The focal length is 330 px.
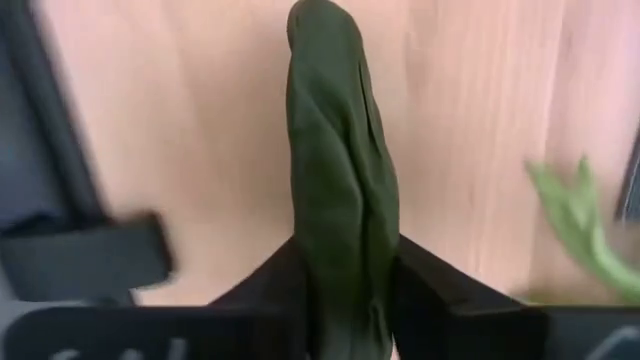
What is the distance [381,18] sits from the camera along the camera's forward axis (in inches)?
3.58

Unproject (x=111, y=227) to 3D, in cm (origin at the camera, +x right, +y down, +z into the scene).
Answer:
(-6.6, 1.5, 10.3)

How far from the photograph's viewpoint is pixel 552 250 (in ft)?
0.382

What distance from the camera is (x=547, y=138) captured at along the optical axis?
0.103 meters

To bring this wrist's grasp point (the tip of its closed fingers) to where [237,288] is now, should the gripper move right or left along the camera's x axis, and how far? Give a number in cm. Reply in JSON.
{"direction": "left", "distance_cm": 2.7}

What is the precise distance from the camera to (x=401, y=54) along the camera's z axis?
94 mm

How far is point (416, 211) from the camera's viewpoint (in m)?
0.111

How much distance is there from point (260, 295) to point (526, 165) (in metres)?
0.096

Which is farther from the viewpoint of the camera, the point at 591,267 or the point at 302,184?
the point at 591,267

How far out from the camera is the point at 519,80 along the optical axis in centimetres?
9.7

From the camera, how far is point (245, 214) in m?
0.110

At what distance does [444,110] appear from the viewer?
100mm

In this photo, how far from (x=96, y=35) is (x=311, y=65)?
6.4 centimetres

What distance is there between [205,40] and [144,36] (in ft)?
0.056

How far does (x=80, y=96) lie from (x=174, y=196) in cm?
4.0

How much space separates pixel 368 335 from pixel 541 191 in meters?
0.077

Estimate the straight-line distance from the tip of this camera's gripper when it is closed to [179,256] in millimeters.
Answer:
61

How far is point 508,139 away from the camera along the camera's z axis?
0.103 m

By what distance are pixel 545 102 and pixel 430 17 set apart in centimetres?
4.5

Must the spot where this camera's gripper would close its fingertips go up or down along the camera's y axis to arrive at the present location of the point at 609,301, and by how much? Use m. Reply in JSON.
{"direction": "down", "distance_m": 0.027}

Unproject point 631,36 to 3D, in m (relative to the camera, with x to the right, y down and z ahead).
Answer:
(0.091, -0.042, 0.094)

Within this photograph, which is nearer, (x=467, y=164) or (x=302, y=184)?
(x=302, y=184)

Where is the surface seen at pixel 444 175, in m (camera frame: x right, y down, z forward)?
(0.042, -0.002, 0.107)

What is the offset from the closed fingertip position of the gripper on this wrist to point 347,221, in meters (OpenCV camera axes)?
(-0.003, -0.009, -0.029)
